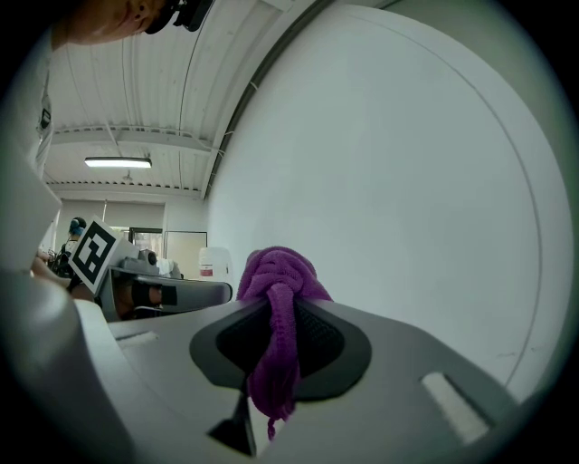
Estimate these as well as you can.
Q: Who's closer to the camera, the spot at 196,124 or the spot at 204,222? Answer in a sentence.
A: That would be the spot at 196,124.
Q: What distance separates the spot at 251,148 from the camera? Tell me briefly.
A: Around 89.1 cm.
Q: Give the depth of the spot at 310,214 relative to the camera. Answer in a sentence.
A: I'd say 42.7 cm.
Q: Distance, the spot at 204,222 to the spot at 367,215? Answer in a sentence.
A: That's roughly 377.2 cm.
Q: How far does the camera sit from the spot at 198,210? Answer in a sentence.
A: It's roughly 320.1 cm from the lens.
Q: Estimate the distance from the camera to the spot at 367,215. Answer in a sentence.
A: I'd estimate 28.6 cm.
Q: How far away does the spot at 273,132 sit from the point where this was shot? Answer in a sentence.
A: It's about 64.8 cm away.
